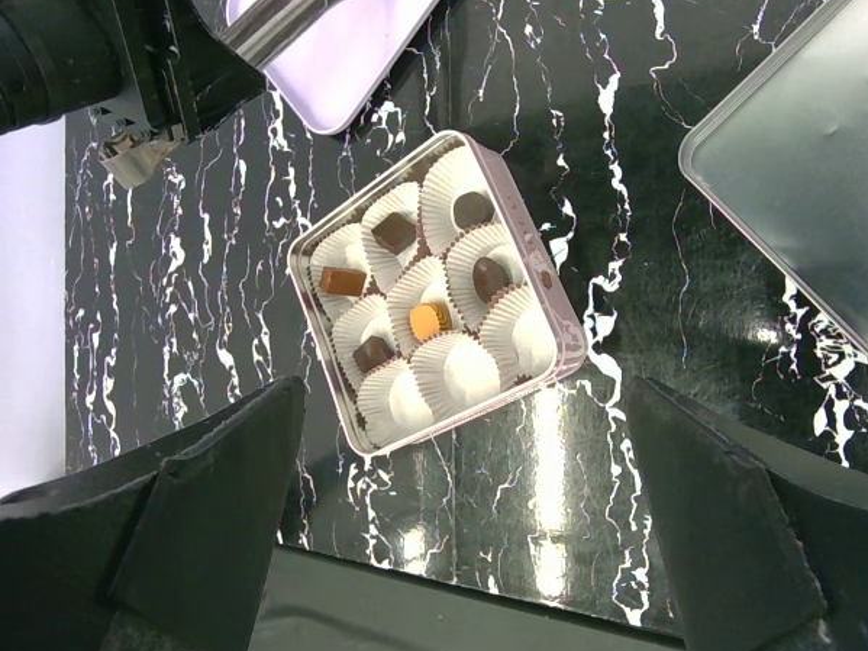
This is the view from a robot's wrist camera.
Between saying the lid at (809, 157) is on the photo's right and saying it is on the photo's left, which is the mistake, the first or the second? the second
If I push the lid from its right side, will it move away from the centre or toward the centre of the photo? toward the centre
